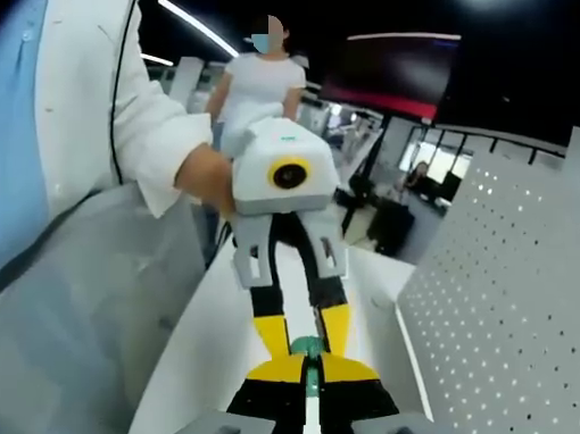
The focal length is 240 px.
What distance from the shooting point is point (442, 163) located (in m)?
4.302

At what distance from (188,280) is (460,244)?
457 millimetres

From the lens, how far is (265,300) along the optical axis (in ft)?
0.524

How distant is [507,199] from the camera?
236 mm

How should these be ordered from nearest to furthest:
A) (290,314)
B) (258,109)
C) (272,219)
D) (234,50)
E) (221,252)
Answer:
1. (258,109)
2. (272,219)
3. (290,314)
4. (221,252)
5. (234,50)

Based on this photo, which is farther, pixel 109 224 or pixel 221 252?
pixel 221 252

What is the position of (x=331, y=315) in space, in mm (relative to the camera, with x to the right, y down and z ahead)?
(28, 68, 155)

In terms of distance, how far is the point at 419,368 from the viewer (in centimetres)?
29.6

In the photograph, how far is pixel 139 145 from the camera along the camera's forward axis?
23.6cm

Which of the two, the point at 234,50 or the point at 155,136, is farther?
the point at 234,50

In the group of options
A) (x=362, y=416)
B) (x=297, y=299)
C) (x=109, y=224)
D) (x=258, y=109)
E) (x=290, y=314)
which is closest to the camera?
(x=362, y=416)

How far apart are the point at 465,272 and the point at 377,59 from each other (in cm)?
79.8

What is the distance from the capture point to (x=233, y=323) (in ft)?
1.056

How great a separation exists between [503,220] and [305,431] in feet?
1.237

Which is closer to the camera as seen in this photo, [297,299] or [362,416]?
[362,416]

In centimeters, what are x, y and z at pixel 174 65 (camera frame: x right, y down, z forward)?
(-252.4, -329.8, 397.4)

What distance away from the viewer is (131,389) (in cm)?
20.9

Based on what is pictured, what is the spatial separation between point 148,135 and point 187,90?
5113 millimetres

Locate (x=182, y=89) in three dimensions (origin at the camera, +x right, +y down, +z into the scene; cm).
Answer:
(-227.0, -269.8, 415.1)

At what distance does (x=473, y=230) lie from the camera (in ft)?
0.981

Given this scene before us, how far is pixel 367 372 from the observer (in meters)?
0.075

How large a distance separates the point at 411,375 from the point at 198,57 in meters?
5.500

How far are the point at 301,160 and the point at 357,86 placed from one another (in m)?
0.819
